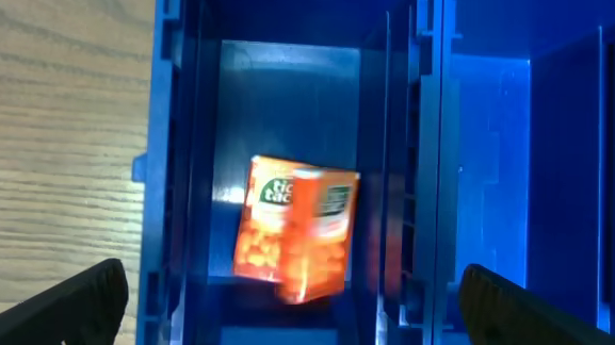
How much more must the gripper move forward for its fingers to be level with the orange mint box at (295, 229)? 6.2 cm
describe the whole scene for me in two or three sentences a small orange and white packet lies in a blue bin, seen from above, and part of it looks blurry. another blue bin sits to the right, and a wood-grain surface shows on the left. dark gripper fingers poke in at the bottom corners.
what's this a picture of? it's a top-down view of a small orange and white packet in a blue bin, with a gripper's dark fingers at the bottom corners.
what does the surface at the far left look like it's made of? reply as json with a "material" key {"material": "wood"}
